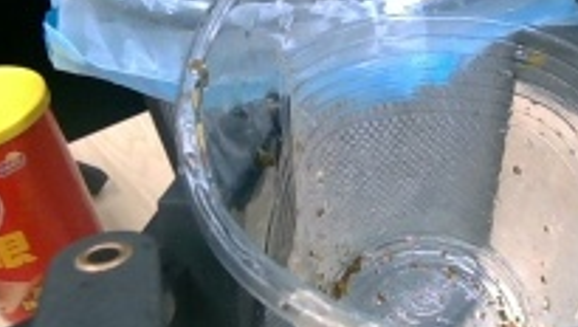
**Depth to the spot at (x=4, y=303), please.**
About 370 mm.

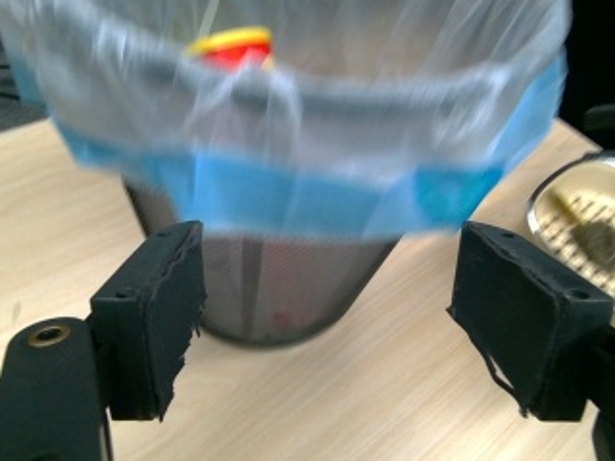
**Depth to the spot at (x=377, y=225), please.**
About 140 mm.

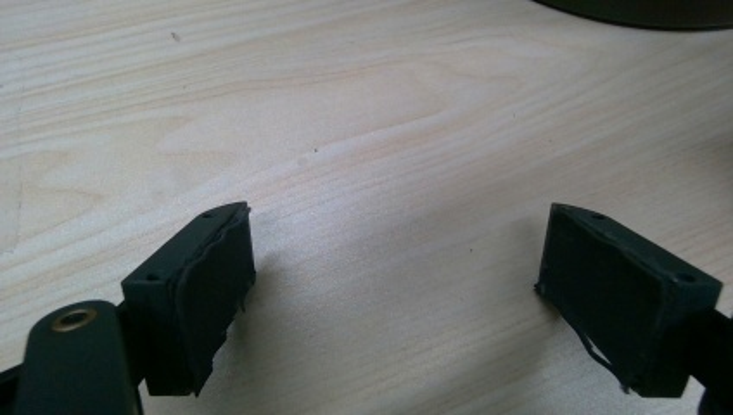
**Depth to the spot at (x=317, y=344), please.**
About 100 mm.

